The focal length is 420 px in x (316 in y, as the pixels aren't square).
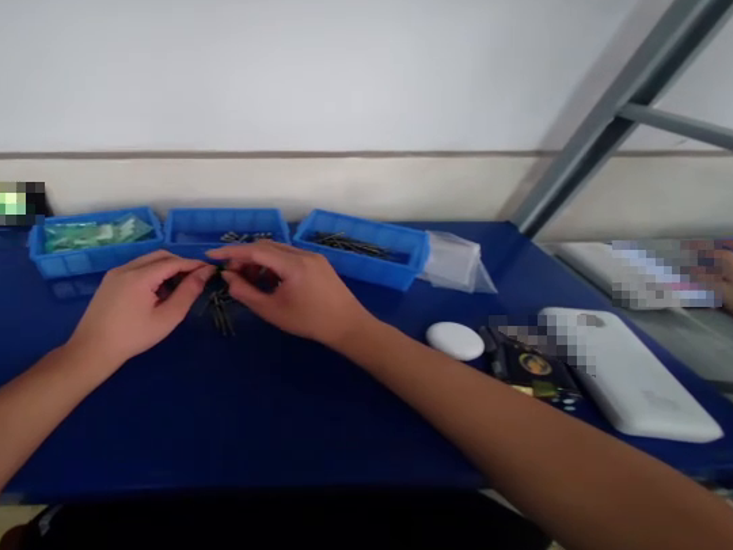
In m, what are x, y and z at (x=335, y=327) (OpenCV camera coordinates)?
(-0.026, 0.055, 0.359)

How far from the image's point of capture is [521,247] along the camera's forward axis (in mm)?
727

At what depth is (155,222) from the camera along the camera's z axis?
444 mm

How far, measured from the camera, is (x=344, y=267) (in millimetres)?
505

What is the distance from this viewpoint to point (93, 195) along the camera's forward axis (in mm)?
467

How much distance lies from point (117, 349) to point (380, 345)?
0.209 m

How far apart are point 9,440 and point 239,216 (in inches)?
14.77

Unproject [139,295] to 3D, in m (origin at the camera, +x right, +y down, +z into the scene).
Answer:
(-0.183, 0.028, 0.319)

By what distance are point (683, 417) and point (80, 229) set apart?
23.04 inches

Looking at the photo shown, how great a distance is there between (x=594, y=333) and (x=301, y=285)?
0.299 meters

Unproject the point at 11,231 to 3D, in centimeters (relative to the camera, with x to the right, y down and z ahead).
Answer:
(-47.4, -6.8, 45.3)

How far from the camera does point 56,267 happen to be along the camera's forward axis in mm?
377

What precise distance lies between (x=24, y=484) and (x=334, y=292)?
0.447 metres

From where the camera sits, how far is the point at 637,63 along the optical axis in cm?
51.7

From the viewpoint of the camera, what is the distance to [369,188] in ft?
2.007

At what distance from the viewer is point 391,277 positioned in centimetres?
52.3

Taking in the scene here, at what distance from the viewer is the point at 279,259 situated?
1.164 feet

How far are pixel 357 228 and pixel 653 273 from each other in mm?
397
